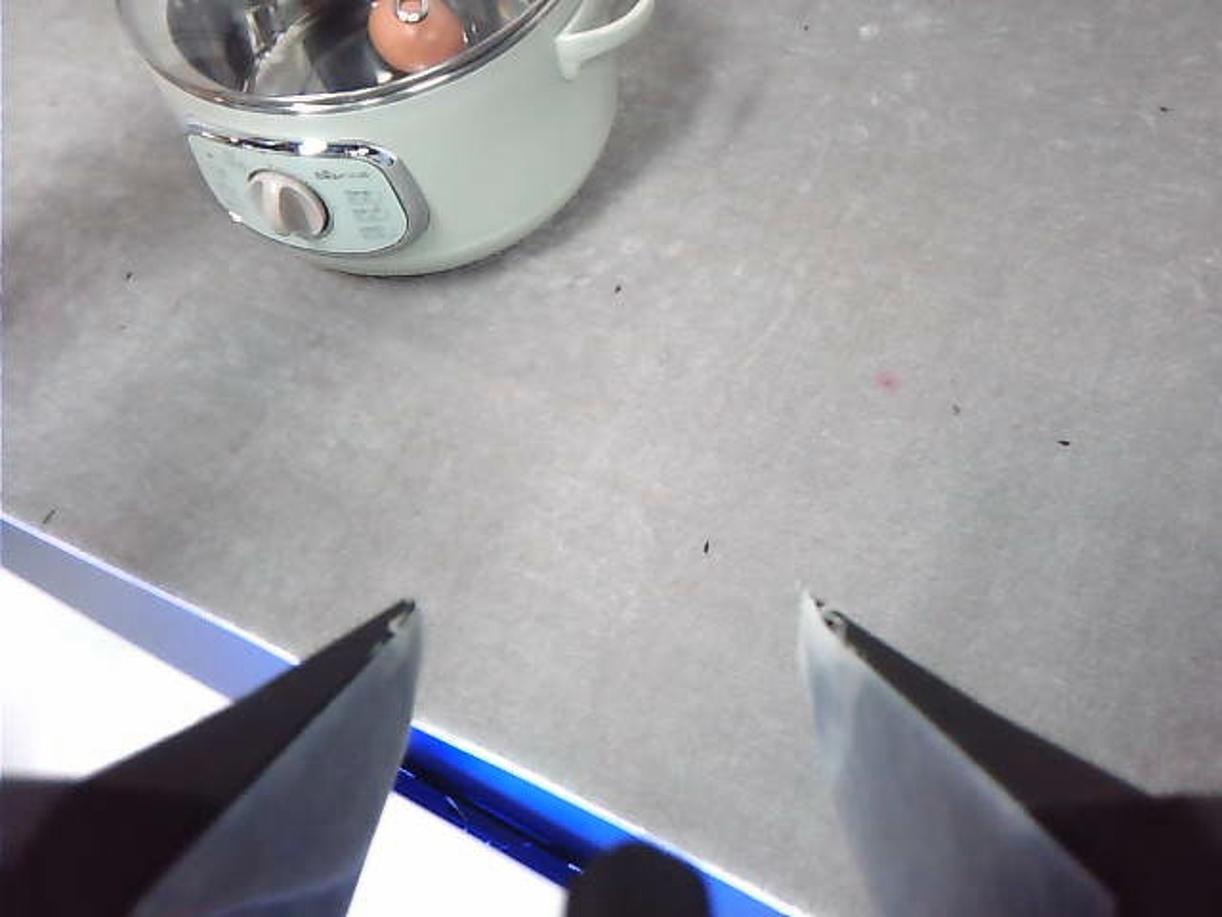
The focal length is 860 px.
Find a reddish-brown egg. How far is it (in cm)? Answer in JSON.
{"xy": [417, 31], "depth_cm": 47.7}
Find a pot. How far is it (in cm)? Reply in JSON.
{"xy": [411, 161], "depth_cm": 40.5}
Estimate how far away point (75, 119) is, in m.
0.58
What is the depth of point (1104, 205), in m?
0.48
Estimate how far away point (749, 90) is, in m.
0.55
